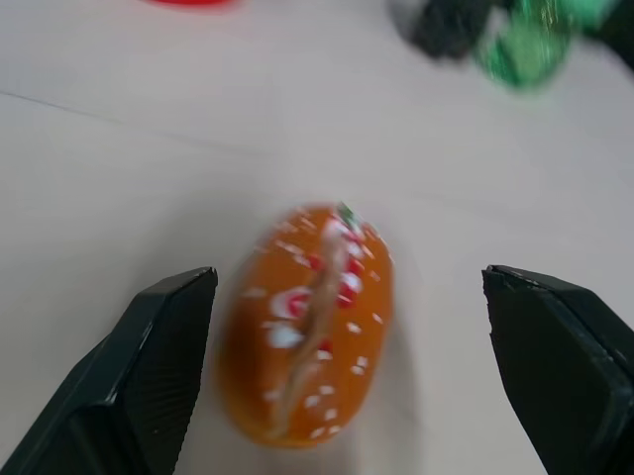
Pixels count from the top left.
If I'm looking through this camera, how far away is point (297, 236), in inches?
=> Around 4.7 inches
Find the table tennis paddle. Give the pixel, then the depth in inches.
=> No table tennis paddle in view
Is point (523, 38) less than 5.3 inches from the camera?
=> Nope
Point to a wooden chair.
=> Wooden chair not visible
